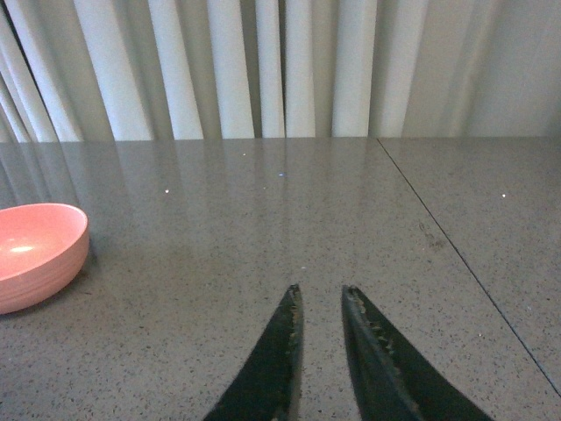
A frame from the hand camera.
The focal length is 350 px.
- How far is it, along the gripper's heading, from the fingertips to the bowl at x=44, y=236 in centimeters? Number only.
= 23.5
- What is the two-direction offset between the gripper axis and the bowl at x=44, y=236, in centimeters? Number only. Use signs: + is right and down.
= [-26.5, 13.8]
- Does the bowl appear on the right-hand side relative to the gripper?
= No
